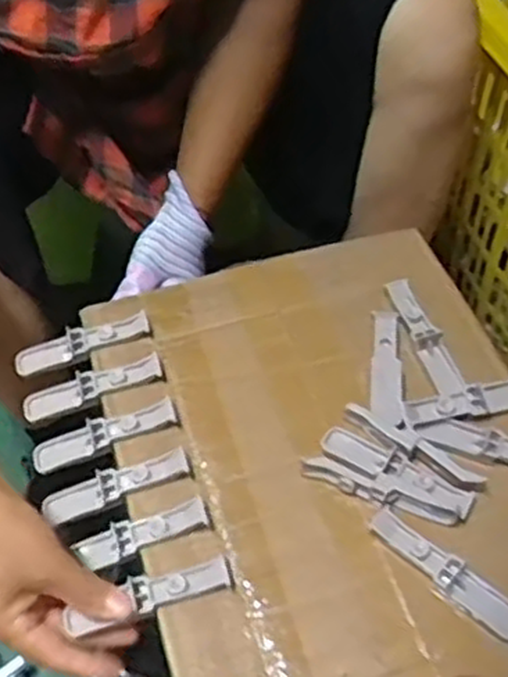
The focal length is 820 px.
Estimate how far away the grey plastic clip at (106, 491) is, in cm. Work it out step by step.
Opposite edges: (43, 515), (186, 454)
Physical span: about 10.1 cm
Span in the image = sqrt((186 - 43)^2 + (515 - 454)^2) = 155 px
Distance from the camera = focal length * physical span / span in the image = 820 * 10.1 / 155 = 53.4 cm
